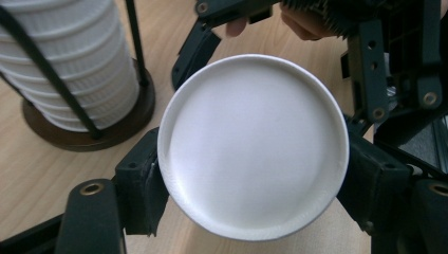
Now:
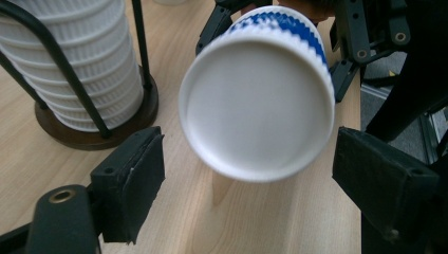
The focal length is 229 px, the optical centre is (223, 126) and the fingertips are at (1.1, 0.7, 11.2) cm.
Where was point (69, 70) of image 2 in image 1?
[48, 68]
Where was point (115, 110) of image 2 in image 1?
[106, 109]
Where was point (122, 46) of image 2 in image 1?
[110, 39]
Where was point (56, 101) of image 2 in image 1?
[40, 99]
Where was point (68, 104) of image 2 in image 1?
[53, 102]
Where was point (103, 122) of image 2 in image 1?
[91, 122]
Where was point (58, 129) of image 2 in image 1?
[46, 128]
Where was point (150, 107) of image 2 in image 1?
[146, 106]
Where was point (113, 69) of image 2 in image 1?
[101, 65]
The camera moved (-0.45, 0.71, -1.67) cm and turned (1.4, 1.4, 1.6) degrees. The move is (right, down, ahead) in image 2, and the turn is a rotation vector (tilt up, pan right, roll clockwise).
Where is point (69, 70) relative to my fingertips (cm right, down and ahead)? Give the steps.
Match in image 1: (48, 68)
Lens distortion: small
Corrected for the turn = (48, 68) rotated by (-1.4, -1.4, -1.6) degrees = (38, 78)
Parallax in x = 38 - 69 = -31 px
Pixels from centre = 38 - 223 = -185 px
Depth = (focal length * move right - pixels from centre * move ahead) / parallax = (229 * (-0.45) - (-185) * (-1.67)) / (-31) = (-103.05 - 308.95) / (-31) = -412 / (-31) = 13.3 cm
Right of the camera = (x - centre x) * depth / focal length = (69 - 223) * 13.3 / 229 = -8.9 cm
Down from the camera = (y - centre y) * depth / focal length = (70 - 126) * 13.3 / 229 = -3.3 cm
From the fingertips = (right, down, depth) - fingertips = (-8.9, -3.3, 13.3) - (1.1, 0.7, 11.2) = (-10.0, -4.0, 2.1) cm
Between the fingers? no
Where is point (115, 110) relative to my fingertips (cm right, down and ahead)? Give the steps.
Match in image 1: (106, 109)
Lens distortion: small
Corrected for the turn = (106, 109) rotated by (-1.4, -1.4, -1.6) degrees = (99, 118)
Parallax in x = 99 - 115 = -16 px
Pixels from centre = 99 - 223 = -124 px
Depth = (focal length * move right - pixels from centre * move ahead) / parallax = (229 * (-0.45) - (-124) * (-1.67)) / (-16) = (-103.05 - 207.08) / (-16) = -310.13 / (-16) = 19.4 cm
Right of the camera = (x - centre x) * depth / focal length = (115 - 223) * 19.4 / 229 = -9.1 cm
Down from the camera = (y - centre y) * depth / focal length = (110 - 126) * 19.4 / 229 = -1.4 cm
From the fingertips = (right, down, depth) - fingertips = (-9.1, -1.4, 19.4) - (1.1, 0.7, 11.2) = (-10.2, -2.1, 8.2) cm
Between the fingers? no
